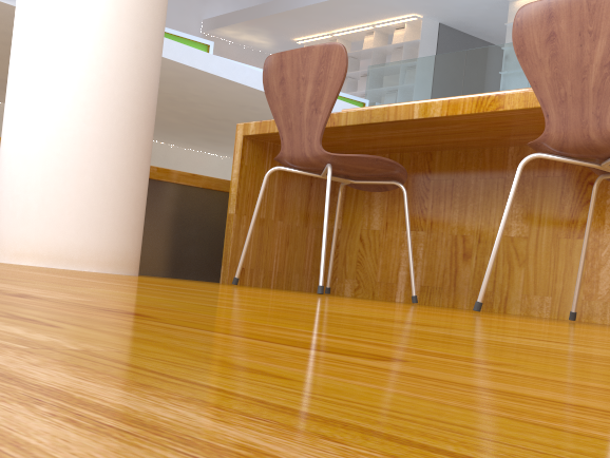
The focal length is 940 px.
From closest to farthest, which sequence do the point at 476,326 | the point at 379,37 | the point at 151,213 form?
1. the point at 476,326
2. the point at 151,213
3. the point at 379,37

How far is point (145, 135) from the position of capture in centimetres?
284

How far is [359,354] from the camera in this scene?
0.31m

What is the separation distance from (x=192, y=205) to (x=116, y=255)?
37.4 inches

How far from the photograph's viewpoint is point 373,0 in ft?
44.0

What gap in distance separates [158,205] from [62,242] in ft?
3.07

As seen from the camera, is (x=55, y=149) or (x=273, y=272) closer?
(x=55, y=149)

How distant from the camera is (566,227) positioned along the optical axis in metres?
2.86

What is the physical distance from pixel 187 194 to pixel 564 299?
60.9 inches

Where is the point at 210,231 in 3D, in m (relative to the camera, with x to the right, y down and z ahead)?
(-0.37, 0.01, 3.74)

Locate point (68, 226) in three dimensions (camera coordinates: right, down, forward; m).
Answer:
(-0.66, -0.01, 2.68)

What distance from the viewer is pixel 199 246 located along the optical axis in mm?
3707

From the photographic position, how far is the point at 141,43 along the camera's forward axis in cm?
281

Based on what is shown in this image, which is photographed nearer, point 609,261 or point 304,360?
point 304,360

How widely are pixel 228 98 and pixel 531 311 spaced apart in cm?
948

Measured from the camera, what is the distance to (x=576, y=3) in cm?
195

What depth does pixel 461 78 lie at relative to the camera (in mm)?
11528

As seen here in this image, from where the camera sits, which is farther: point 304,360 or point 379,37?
point 379,37

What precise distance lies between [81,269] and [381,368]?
2.52 meters

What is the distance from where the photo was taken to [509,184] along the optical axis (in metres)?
3.06

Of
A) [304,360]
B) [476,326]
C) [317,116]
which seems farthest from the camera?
[317,116]

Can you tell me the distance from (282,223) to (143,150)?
912mm

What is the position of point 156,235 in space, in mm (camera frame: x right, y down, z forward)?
(-555, 28, 3594)
